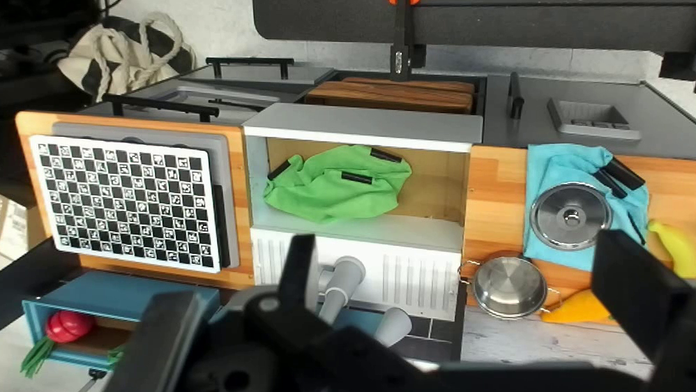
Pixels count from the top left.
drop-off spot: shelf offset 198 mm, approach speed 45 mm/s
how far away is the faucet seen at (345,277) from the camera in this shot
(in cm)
73.0 centimetres
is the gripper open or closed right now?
open
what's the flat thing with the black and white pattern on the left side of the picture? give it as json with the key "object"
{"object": "checkerboard-style marker board"}
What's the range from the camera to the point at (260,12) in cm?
55.4 centimetres
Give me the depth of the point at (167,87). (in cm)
103.1 centimetres
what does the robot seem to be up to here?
handling things in a toy kitchen
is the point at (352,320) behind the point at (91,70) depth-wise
no
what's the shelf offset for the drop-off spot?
198 mm
